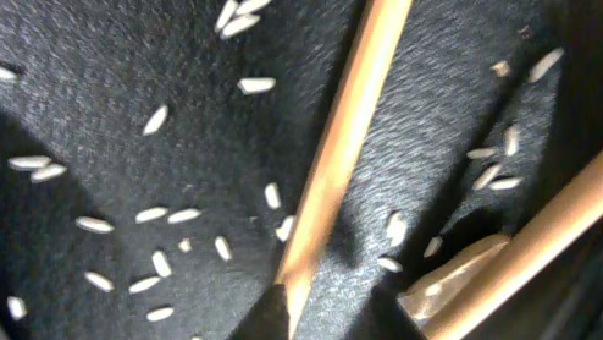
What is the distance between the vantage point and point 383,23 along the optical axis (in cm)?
7.2

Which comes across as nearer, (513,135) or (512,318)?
(513,135)

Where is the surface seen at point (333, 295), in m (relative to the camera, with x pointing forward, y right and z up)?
(0.105, 0.009, -0.033)

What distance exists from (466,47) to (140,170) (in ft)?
0.237

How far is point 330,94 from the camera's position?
8.0 cm

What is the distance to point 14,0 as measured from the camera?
0.225 ft

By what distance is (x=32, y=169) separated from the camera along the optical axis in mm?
83

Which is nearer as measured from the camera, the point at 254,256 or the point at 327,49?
the point at 327,49

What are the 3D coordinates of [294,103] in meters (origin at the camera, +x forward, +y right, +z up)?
(0.081, -0.001, 0.014)

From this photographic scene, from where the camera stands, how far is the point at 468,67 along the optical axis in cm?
7.9

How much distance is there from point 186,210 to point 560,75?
0.285ft

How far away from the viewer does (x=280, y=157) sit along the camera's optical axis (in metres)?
0.086

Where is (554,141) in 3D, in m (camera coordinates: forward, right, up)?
(0.087, 0.058, 0.007)

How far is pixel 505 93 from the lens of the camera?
0.270 ft

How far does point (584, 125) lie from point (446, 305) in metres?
0.056

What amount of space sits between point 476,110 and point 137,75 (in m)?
0.070

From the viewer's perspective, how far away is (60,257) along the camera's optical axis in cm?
9.4

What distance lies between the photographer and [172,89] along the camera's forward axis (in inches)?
3.06

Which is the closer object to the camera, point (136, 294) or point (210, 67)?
point (210, 67)

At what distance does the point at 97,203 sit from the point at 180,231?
0.019 metres
